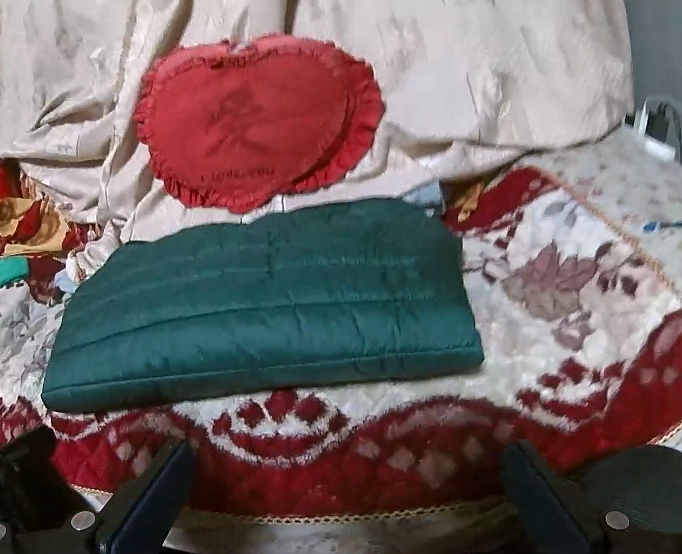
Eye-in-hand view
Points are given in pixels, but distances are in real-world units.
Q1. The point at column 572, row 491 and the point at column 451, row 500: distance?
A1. I get 17.3 cm.

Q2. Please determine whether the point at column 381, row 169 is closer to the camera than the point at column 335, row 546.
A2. no

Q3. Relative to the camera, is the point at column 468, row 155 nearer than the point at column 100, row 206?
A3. yes

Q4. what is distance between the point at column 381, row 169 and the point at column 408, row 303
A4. About 44.7 cm.

